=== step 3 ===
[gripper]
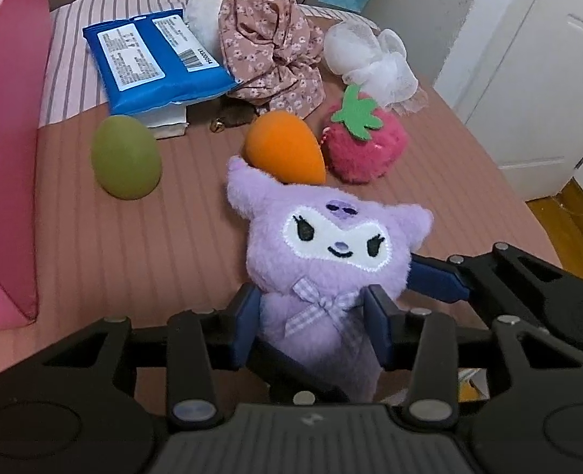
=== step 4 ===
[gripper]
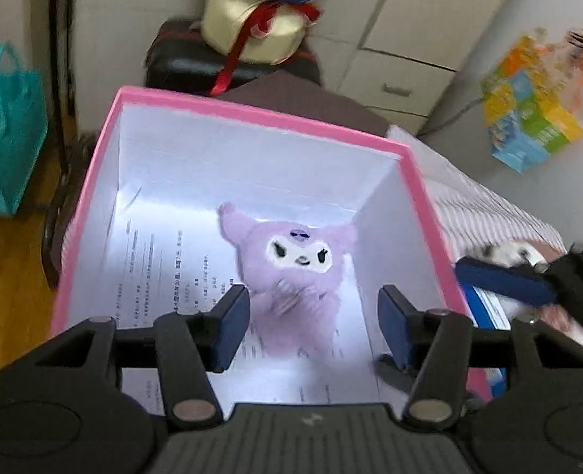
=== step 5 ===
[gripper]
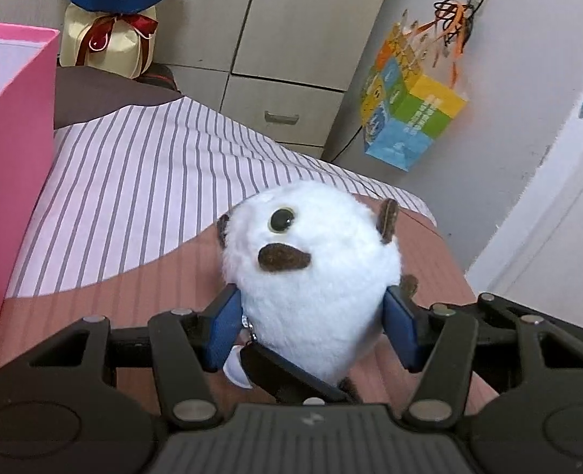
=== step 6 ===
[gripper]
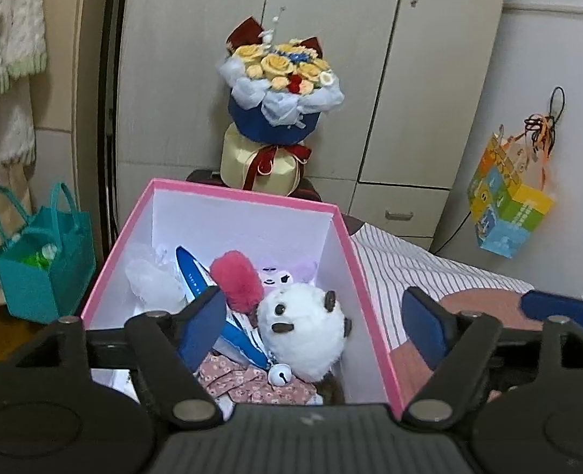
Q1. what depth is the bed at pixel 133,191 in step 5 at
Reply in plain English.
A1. Somewhere near 291 millimetres.

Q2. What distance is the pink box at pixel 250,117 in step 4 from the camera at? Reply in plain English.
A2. It's 247 millimetres away.

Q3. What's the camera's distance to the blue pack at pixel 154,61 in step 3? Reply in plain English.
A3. 233 millimetres from the camera.

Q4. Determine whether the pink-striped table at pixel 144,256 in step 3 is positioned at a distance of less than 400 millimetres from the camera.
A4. yes

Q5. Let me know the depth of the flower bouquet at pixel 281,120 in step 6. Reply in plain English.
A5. I'd estimate 770 millimetres.

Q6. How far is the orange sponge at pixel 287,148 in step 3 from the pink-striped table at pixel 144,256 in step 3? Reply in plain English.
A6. Just about 101 millimetres.

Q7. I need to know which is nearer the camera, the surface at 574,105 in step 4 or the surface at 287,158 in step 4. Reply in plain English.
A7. the surface at 287,158 in step 4

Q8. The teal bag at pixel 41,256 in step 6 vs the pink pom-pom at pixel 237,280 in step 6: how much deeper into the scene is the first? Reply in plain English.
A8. That's about 563 millimetres.

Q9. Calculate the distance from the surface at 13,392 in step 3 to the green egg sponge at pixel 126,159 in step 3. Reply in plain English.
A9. roughly 158 millimetres

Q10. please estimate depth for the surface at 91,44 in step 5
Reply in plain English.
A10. Looks like 600 millimetres.

